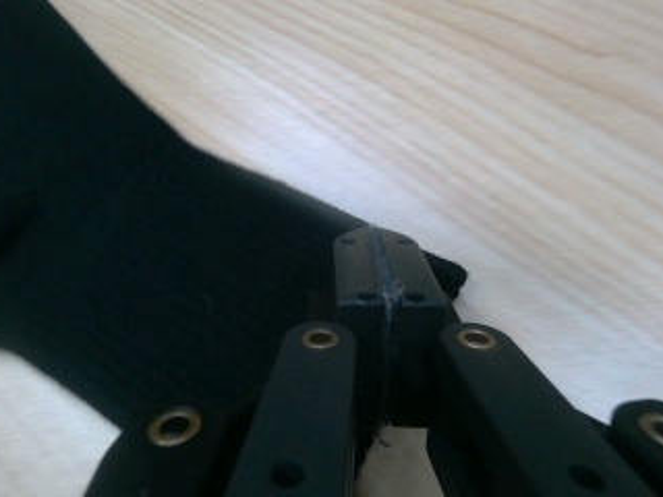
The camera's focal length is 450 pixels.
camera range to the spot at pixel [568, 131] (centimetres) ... 13.7
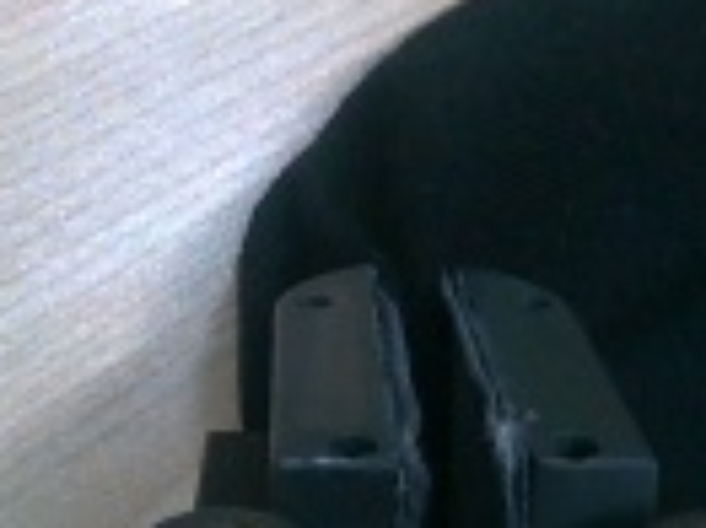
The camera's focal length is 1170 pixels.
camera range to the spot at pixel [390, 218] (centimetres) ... 11.2
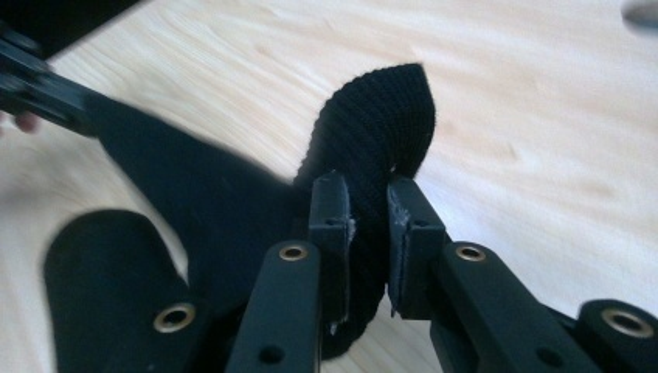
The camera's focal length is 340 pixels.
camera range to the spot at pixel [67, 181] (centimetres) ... 28.3
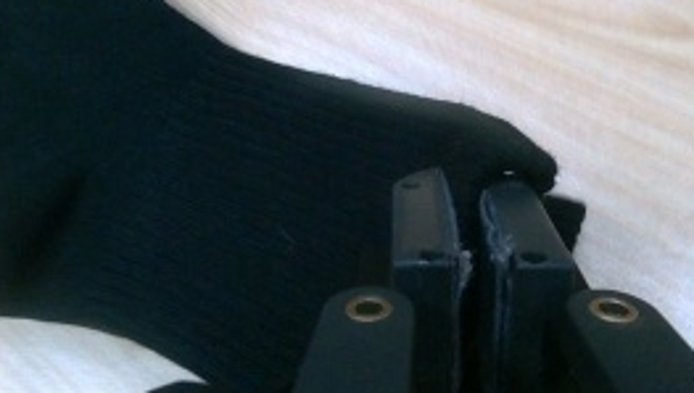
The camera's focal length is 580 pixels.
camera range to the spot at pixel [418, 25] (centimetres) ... 19.7
